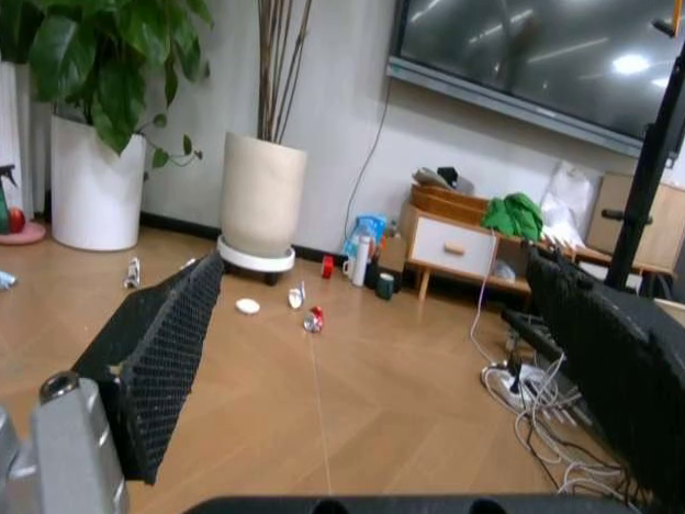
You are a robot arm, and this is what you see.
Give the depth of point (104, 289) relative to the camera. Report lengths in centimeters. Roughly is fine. About 126 cm from the camera.
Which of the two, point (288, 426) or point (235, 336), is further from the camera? point (235, 336)
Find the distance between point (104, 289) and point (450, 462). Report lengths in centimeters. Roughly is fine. It's about 123 cm.
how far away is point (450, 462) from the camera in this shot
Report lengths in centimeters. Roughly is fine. Point (450, 462) sits about 91 cm away.
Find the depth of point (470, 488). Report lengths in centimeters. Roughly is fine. It's roughly 85 cm from the lens.
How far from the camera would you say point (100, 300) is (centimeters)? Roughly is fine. Somewhere near 119 cm.
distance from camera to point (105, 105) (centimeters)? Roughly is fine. Estimated at 137 cm.
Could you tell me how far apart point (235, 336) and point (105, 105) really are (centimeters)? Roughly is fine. Around 88 cm.
